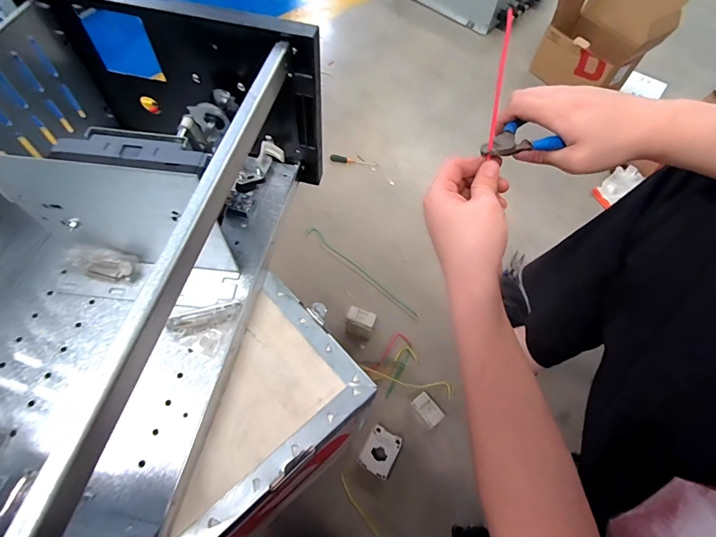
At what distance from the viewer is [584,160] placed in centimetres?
38.9

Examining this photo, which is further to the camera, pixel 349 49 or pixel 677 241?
pixel 349 49

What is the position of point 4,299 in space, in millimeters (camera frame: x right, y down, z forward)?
(-347, 30, 376)

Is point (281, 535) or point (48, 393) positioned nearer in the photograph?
point (48, 393)

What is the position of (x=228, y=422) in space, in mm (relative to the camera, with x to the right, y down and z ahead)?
(-117, 139, 345)

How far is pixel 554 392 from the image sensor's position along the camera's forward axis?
809 millimetres

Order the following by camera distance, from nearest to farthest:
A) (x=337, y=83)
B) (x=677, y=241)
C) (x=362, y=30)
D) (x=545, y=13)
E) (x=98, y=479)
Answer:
(x=98, y=479), (x=677, y=241), (x=337, y=83), (x=362, y=30), (x=545, y=13)

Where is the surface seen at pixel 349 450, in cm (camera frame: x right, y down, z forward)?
(-1.7, 35.7, 74.8)

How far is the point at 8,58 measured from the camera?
0.344m

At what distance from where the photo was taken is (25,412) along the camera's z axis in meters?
0.333

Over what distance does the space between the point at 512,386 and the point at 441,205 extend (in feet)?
0.586

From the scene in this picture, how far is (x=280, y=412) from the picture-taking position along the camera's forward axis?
0.349 m

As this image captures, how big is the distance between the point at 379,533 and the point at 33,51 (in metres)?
0.846

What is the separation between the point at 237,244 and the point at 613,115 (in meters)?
0.407

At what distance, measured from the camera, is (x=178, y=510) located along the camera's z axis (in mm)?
305

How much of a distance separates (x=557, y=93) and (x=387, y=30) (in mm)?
1253

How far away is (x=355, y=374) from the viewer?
0.374 metres

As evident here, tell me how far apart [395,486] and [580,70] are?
1350mm

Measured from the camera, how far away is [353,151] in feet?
3.795

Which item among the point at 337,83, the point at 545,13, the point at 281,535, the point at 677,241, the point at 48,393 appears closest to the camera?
the point at 48,393

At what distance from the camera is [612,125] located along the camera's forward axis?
0.372 m

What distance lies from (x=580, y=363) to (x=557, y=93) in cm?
60.7
